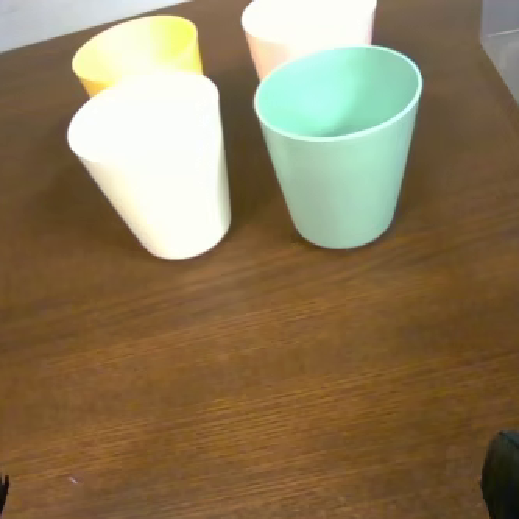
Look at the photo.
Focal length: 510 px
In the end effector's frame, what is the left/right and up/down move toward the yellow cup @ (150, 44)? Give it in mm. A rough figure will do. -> 64 to the left / 67 up
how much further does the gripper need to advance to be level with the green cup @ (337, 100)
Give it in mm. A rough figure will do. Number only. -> 217
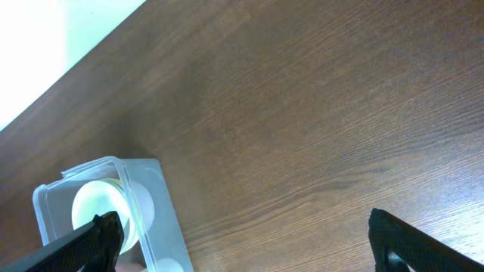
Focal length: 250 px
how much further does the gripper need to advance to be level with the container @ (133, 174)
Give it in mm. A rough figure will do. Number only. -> 218
